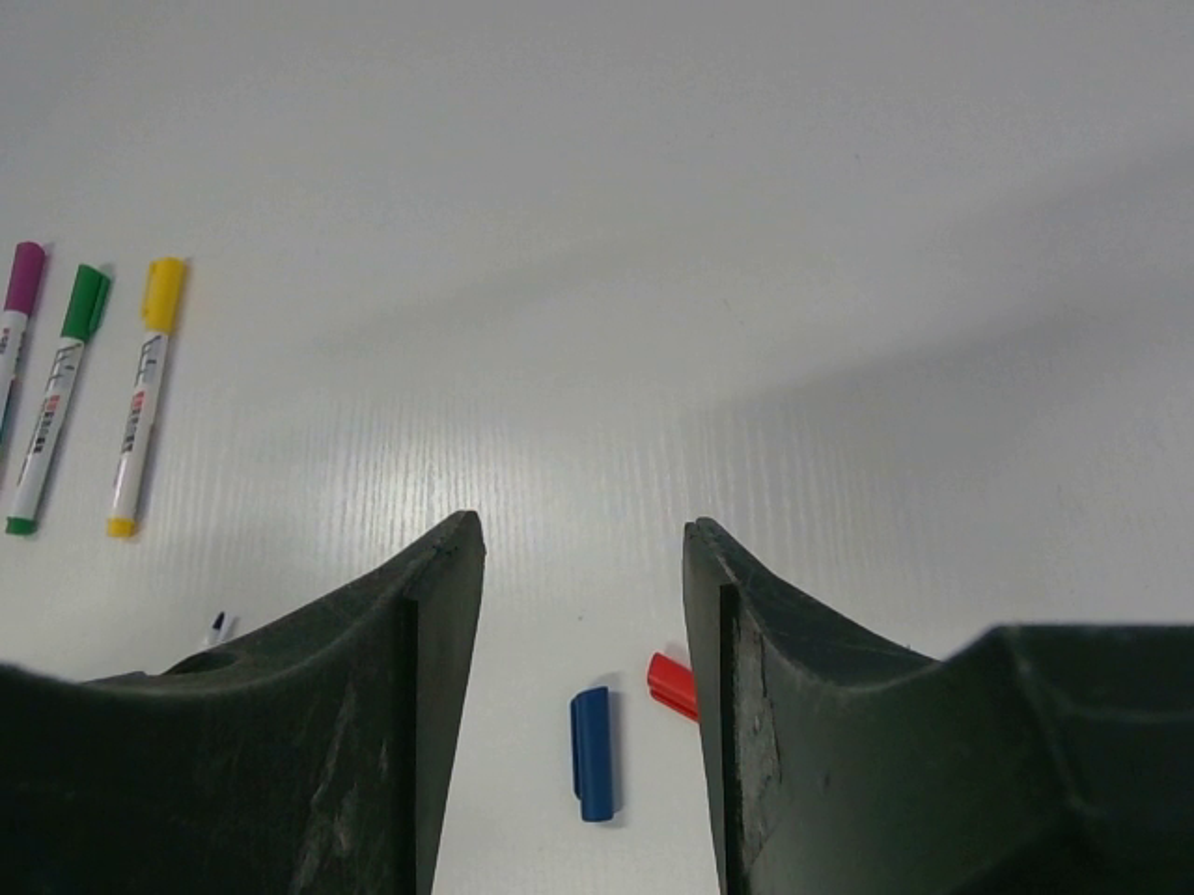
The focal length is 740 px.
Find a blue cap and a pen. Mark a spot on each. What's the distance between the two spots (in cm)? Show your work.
Blue cap: pixel (590, 707), depth ≈ 24.8 cm
Pen: pixel (88, 297), depth ≈ 37.3 cm
Difference in the image plane ≈ 30.9 cm
Depth difference = 37.3 - 24.8 = 12.5 cm
Distance = √(difference in the image plane² + depth difference²) = √(30.9² + 12.5²) = 33.3 cm
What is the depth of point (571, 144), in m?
0.330
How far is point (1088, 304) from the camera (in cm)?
25.3
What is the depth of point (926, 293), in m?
0.268
